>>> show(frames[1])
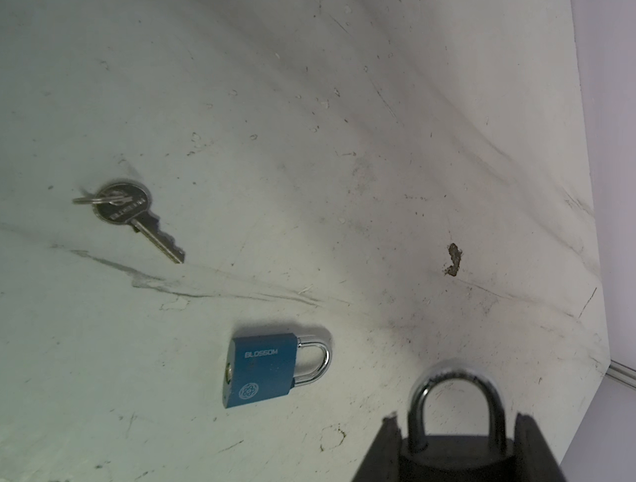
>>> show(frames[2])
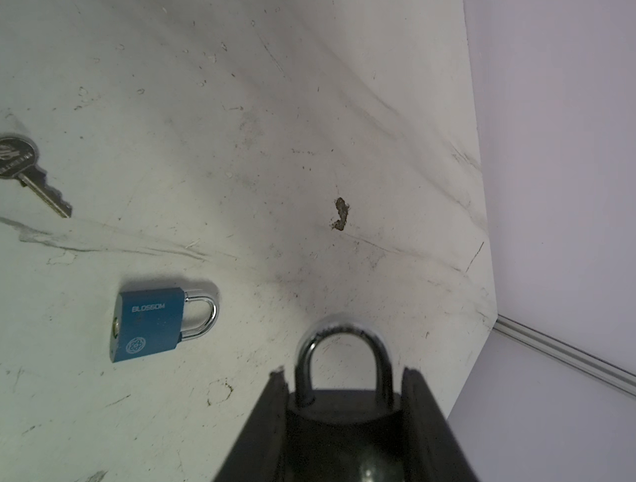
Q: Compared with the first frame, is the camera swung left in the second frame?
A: No.
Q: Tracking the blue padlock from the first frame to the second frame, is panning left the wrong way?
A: No.
